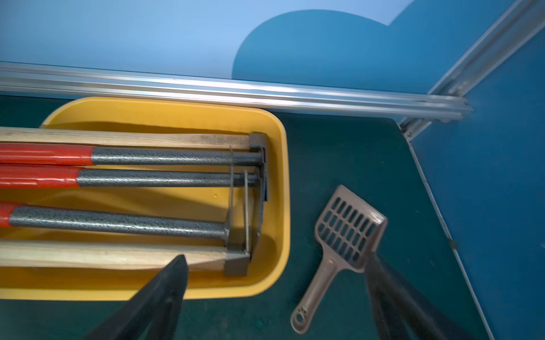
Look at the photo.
- the grey slotted scoop seen at (350, 224) L-R distance from jaws: right: 0.129 meters
- measured fingertip distance to the speckled grey shaft seen at (154, 225): 0.215 meters
- camera-to-grey slotted scoop seen at (350, 224) distance: 0.313 meters
